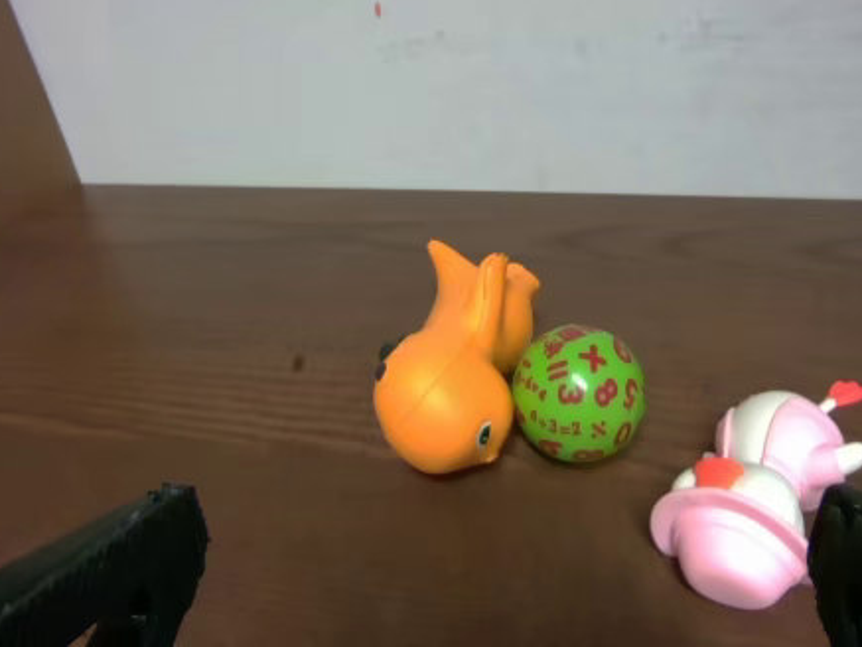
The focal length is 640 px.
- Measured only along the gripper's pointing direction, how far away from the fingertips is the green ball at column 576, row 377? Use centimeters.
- About 17.8 centimeters.
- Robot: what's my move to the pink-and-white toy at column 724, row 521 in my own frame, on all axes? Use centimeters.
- 8.8 centimeters to the right, then 11.4 centimeters down, then 11.0 centimeters forward.
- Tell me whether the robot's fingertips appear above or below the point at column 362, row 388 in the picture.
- Below.
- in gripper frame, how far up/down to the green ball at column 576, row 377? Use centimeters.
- 9.3 centimeters down.
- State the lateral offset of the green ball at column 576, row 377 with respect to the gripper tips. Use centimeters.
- 3.7 centimeters to the right.
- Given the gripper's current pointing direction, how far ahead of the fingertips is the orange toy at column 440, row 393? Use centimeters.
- About 17.3 centimeters.
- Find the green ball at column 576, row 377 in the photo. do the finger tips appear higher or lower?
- Lower.
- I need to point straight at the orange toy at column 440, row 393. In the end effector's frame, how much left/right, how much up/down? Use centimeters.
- 2.5 centimeters to the left, then 9.9 centimeters down.
